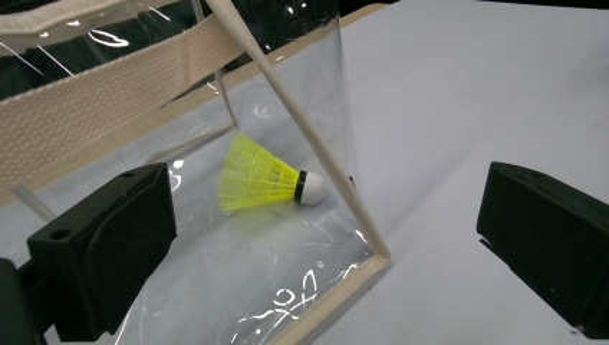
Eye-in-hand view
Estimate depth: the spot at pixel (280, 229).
9.7 in
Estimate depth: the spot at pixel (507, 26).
17.5 in
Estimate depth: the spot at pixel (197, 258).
9.4 in
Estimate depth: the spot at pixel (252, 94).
16.4 in
